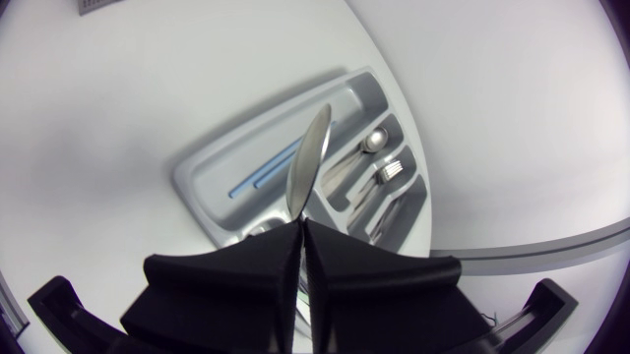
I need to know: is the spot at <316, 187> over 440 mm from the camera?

Nope

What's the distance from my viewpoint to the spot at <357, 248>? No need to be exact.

60 mm

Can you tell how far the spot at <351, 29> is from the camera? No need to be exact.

470 mm

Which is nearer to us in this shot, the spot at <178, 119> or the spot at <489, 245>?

The spot at <178, 119>

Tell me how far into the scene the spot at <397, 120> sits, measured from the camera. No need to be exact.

378 mm

